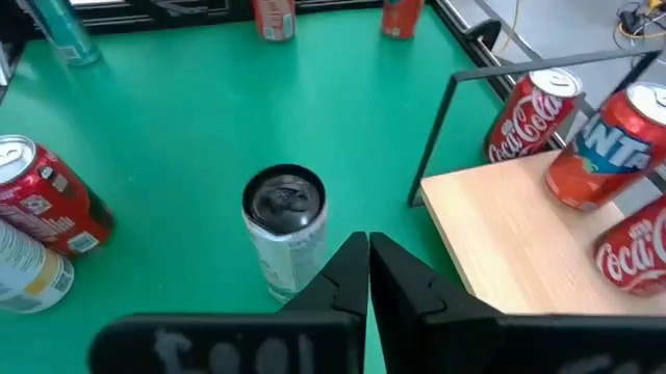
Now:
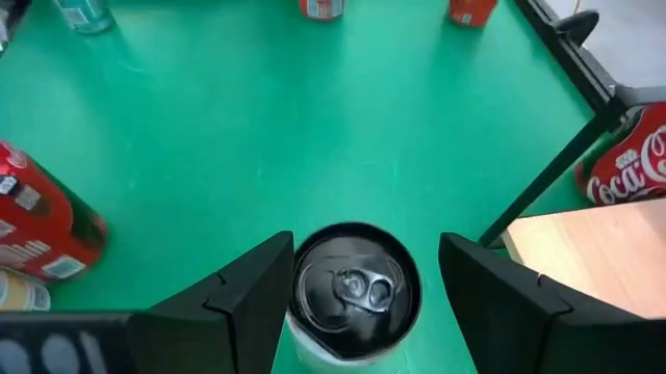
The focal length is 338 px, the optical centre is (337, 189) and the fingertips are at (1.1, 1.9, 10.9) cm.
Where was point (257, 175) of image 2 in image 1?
[230, 168]
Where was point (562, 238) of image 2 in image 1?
[462, 190]
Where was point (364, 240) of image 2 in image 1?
[291, 175]
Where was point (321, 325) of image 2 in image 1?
[265, 220]
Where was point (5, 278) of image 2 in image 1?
[43, 248]
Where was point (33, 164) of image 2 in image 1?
[61, 160]
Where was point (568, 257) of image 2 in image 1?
[467, 204]
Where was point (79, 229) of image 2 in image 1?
[94, 211]
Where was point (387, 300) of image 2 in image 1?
[306, 208]
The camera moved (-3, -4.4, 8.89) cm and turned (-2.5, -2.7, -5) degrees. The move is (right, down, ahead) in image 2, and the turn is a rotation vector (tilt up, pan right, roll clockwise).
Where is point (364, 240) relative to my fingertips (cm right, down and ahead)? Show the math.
Match in image 1: (291, 175)
Lens distortion: small
With the camera's turn undone = (291, 175) rotated by (2.5, 2.7, 5) degrees = (309, 157)
Parallax in y = 157 − 240 = -83 px
Pixels from centre = 157 − 189 = -32 px
Depth = (focal length × move down − pixels from centre × move ahead) ÷ parallax = (338 × (-4.4) − (-32) × 8.89) ÷ (-83) = (-1487.2 − (-284.48)) ÷ (-83) = -1202.72 ÷ (-83) = 14.5 cm
Right of the camera = (x − centre x) × depth ÷ focal length = (364 − 337) × 14.5 ÷ 338 = 1.2 cm
Down from the camera = (y − centre y) × depth ÷ focal length = (240 − 189) × 14.5 ÷ 338 = 2.2 cm
From the fingertips = (right, down, depth) − fingertips = (1.2, 2.2, 14.5) − (1.1, 1.9, 10.9) = (0.1, 0.3, 3.6) cm
Between the fingers? no
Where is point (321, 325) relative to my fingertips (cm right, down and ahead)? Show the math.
Match in image 1: (265, 220)
Lens distortion: small
With the camera's turn undone = (265, 220) rotated by (2.5, 2.7, 5) degrees = (280, 199)
Parallax in y = 199 − 325 = -126 px
Pixels from centre = 199 − 189 = 10 px
Depth = (focal length × move down − pixels from centre × move ahead) ÷ parallax = (338 × (-4.4) − 10 × 8.89) ÷ (-126) = (-1487.2 − 88.9) ÷ (-126) = -1576.1 ÷ (-126) = 12.5 cm
Right of the camera = (x − centre x) × depth ÷ focal length = (321 − 337) × 12.5 ÷ 338 = -0.6 cm
Down from the camera = (y − centre y) × depth ÷ focal length = (325 − 189) × 12.5 ÷ 338 = 5.0 cm
From the fingertips = (right, down, depth) − fingertips = (-0.6, 5.0, 12.5) − (1.1, 1.9, 10.9) = (-1.7, 3.1, 1.6) cm
Between the fingers? no
